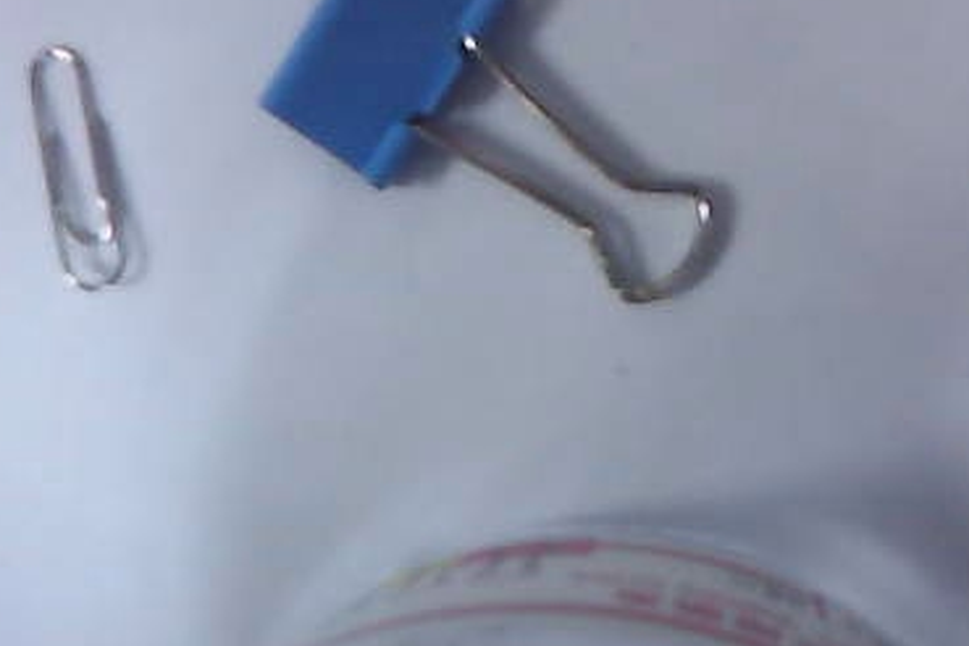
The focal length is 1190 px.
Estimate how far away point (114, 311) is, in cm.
14.2
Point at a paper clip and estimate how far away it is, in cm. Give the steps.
Pixel: (87, 221)
Edge pixels: (59, 46), (100, 287)
Span in pixels = √((100 − 59)² + (287 − 46)²) = 244 px
Physical span ≈ 2.8 cm
Distance = focal length × physical span / span in pixels = 1190 × 2.8 / 244 = 13.7 cm
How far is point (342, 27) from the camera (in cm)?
12.4
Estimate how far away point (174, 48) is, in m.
0.136
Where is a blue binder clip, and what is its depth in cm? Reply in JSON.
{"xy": [408, 11], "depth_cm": 12.4}
